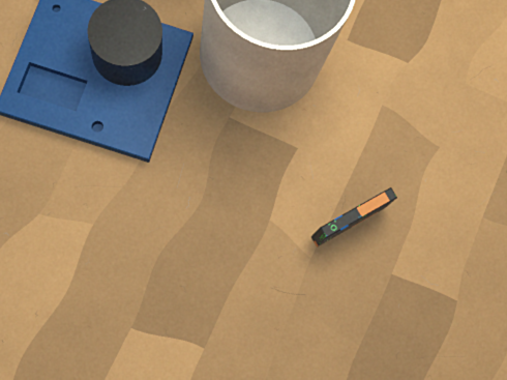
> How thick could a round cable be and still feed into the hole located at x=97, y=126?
About 8 mm.
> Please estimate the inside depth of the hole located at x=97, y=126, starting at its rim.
About 7 mm.
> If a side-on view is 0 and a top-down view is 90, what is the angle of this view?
About 76 degrees.
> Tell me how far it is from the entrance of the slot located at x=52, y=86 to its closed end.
About 8 mm.
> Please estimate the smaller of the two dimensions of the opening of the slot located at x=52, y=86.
About 22 mm.
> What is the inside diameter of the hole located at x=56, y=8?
About 6 mm.
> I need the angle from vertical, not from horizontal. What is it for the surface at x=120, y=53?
About 90 degrees.
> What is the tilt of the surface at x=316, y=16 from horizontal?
About 90 degrees.
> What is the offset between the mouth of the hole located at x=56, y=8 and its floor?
About 5 mm.
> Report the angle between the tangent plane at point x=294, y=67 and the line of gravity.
About 0 degrees.
